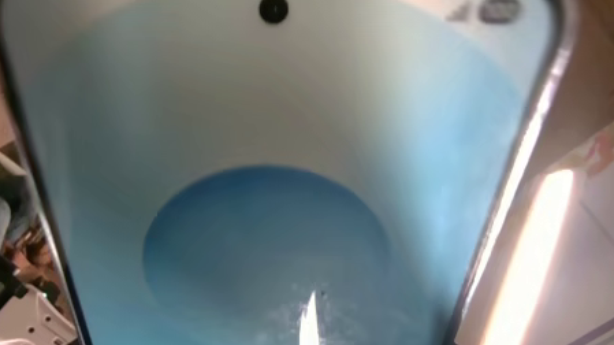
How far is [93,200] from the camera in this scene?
6.8cm

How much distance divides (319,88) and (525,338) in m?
2.725

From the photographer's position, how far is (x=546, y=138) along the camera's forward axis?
92.8 centimetres

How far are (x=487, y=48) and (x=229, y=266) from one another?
0.050m

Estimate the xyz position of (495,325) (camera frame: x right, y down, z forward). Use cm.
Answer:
(95.6, 78.0, 229.4)

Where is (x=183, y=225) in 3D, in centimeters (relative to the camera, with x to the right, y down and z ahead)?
(-2.0, 0.9, 7.0)

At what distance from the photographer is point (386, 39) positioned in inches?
2.35

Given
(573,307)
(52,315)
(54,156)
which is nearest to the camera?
(54,156)

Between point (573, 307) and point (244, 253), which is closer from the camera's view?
point (244, 253)

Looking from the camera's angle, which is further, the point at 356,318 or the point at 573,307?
the point at 573,307

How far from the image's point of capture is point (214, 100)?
0.204 ft

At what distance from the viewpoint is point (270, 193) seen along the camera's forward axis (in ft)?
0.225

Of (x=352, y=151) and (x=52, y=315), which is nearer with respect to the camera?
(x=352, y=151)

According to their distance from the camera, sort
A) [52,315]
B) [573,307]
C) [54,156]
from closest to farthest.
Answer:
[54,156]
[52,315]
[573,307]

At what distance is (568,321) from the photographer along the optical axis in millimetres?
2289

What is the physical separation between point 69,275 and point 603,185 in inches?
118.45

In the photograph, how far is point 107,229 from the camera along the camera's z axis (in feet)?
0.228

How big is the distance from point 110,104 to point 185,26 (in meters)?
0.016

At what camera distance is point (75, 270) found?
72 mm

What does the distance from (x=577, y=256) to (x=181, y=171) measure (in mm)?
2812

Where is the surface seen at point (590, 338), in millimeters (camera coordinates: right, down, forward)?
(1344, 795, 2173)

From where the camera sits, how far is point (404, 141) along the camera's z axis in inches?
2.59

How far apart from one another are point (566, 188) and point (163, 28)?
2857 millimetres
